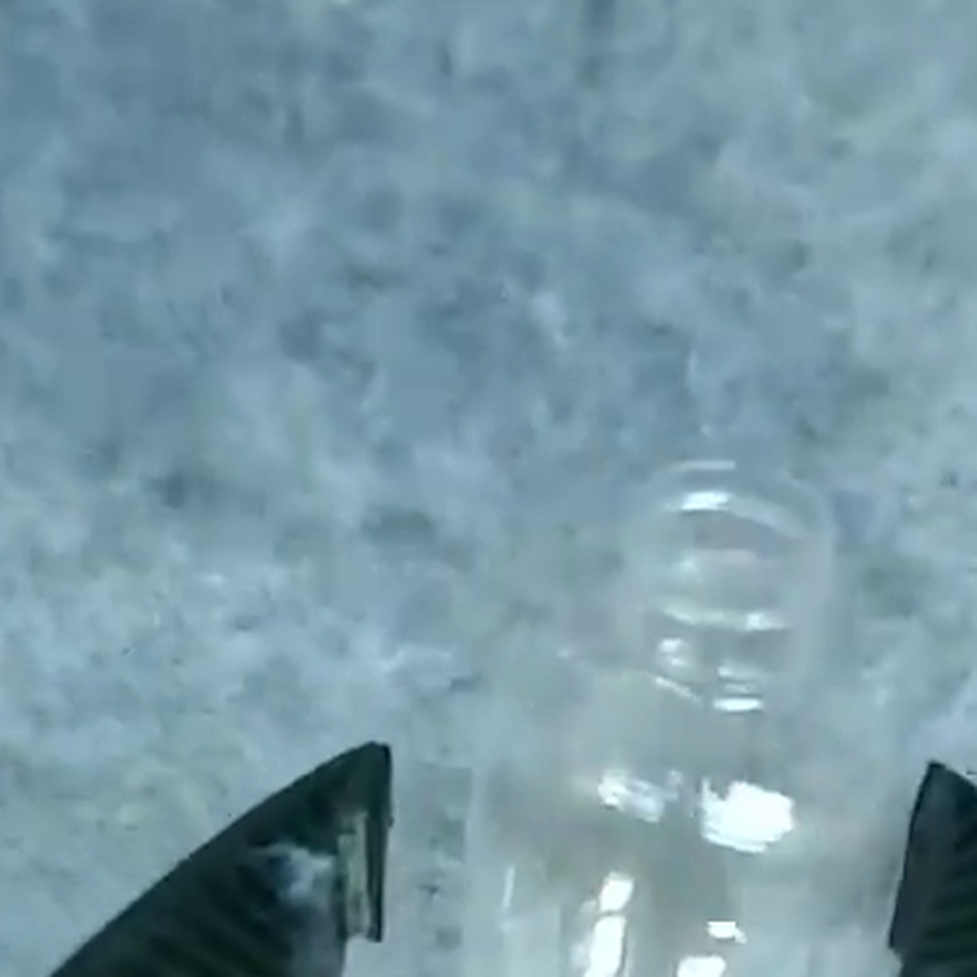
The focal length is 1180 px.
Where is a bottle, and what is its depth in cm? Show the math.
Position in the image: (673, 865)
Endpoints: (471, 820), (878, 842)
Apparent span = √((878 − 471)² + (842 − 820)²) = 408 px
Actual span ≈ 4.8 cm
Depth = focal length × actual span ÷ apparent span = 1180 × 4.8 ÷ 408 = 13.9 cm
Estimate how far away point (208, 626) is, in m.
0.141
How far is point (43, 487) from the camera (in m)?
0.134
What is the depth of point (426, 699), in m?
0.142
